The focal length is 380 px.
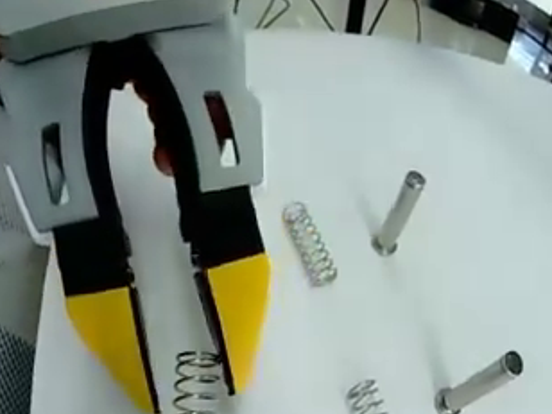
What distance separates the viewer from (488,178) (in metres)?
0.314

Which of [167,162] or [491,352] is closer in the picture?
[167,162]

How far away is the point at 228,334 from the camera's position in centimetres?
11.4

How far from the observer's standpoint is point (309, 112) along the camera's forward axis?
1.103 ft

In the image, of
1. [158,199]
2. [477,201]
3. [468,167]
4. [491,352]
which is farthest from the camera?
[468,167]

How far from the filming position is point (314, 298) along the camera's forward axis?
0.662 ft

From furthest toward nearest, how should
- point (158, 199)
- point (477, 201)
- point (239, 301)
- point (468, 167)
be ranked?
point (468, 167)
point (477, 201)
point (158, 199)
point (239, 301)

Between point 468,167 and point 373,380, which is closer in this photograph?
point 373,380

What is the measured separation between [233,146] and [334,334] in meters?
0.114

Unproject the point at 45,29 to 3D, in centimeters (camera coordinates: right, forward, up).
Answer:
(-6.0, 8.7, 5.5)

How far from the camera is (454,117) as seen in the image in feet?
1.255

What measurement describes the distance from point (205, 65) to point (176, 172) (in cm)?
3.8

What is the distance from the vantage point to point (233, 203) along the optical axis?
0.393 ft

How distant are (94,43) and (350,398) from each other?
0.597 ft

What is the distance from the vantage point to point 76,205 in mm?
103

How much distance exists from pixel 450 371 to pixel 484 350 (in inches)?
1.27

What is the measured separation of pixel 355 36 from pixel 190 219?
0.494 m

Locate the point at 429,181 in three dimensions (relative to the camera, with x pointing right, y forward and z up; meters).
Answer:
(0.124, 0.291, 0.025)

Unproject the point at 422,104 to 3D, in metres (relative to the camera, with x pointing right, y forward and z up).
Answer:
(0.163, 0.387, 0.116)

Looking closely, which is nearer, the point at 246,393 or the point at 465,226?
the point at 246,393

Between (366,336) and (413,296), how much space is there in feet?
0.140

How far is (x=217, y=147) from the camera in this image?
0.395 feet

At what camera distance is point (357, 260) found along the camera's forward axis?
22.4cm
